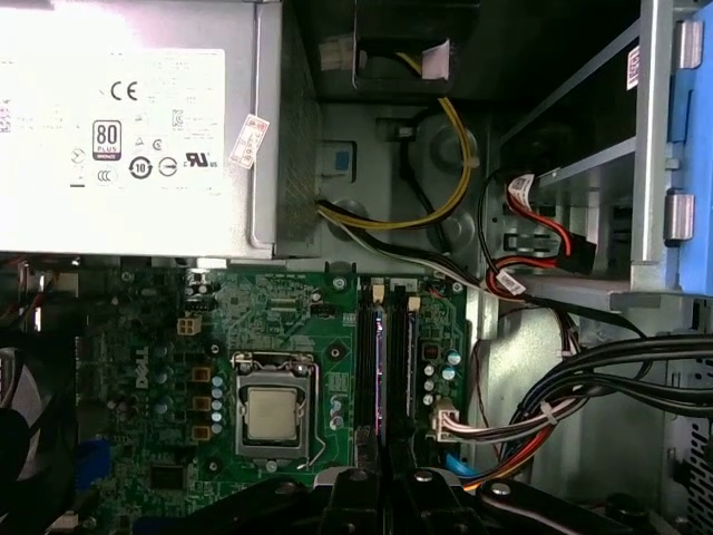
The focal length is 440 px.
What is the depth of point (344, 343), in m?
0.275
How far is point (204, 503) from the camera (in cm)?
27.8
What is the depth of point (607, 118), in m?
0.154
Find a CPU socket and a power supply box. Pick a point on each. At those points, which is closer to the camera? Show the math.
CPU socket: pixel (273, 381), depth ≈ 26.9 cm
Power supply box: pixel (152, 133), depth ≈ 13.0 cm
Depths: 13.0 < 26.9
Closer: power supply box
